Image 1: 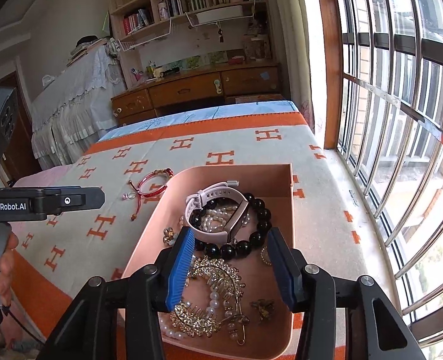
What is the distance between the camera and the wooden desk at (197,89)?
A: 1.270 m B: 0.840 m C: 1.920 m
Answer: A
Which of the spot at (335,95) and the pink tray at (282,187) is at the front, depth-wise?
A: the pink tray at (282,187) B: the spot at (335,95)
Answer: A
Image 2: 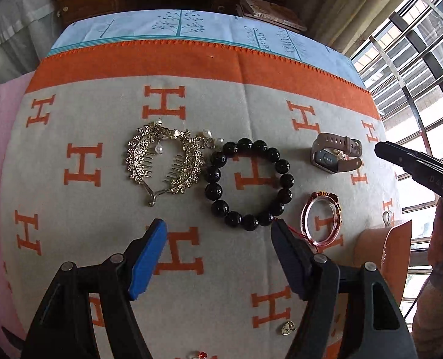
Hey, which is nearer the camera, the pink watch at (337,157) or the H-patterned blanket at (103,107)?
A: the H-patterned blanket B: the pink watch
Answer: A
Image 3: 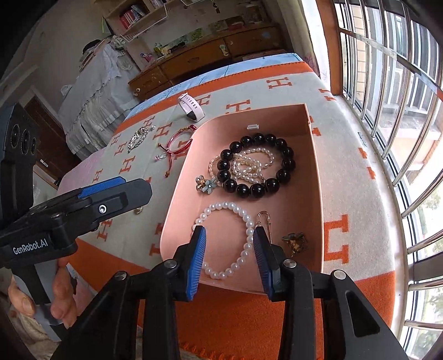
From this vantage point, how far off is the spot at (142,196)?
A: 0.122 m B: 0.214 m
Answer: A
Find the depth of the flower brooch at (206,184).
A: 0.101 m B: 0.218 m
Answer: B
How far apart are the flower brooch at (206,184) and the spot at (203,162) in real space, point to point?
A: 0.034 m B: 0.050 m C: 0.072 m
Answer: A
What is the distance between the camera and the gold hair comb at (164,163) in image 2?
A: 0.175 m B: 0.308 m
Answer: A
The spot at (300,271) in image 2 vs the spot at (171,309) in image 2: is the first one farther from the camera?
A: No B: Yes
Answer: A
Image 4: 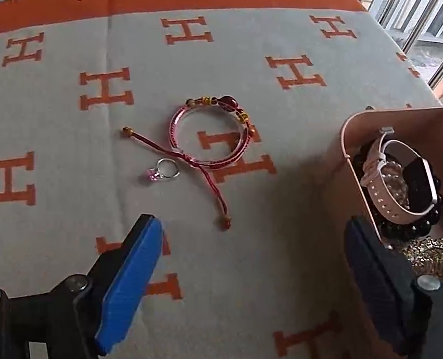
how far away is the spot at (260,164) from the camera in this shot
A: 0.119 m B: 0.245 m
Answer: B
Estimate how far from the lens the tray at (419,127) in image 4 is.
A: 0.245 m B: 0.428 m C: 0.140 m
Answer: A
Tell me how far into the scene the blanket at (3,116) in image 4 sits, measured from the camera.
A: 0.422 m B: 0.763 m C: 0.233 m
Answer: C
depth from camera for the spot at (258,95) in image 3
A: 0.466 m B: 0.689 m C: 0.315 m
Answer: C
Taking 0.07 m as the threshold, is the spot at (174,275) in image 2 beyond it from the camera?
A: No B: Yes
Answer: B
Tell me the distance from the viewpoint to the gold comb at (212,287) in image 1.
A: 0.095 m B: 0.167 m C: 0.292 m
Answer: B
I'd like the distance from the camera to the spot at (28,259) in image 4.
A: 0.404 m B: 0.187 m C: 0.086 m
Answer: B
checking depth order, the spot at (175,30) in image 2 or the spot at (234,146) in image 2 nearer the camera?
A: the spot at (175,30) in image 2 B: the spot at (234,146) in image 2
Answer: B
